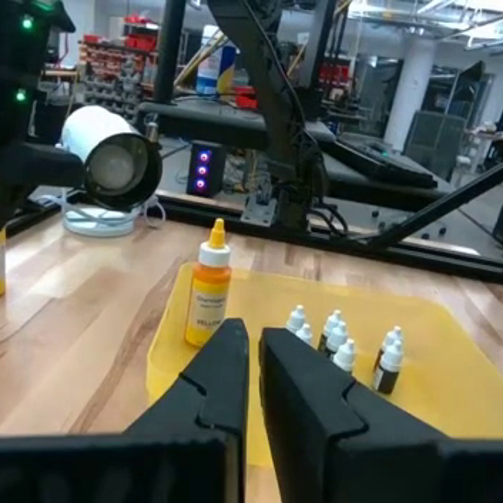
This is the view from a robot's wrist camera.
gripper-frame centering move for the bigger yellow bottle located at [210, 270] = 1.6 centimetres left, 8.1 centimetres down.
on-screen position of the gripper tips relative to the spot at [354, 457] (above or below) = Above.
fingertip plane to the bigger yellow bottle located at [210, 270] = 25.8 centimetres.
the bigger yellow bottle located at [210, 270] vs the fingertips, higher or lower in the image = Higher.
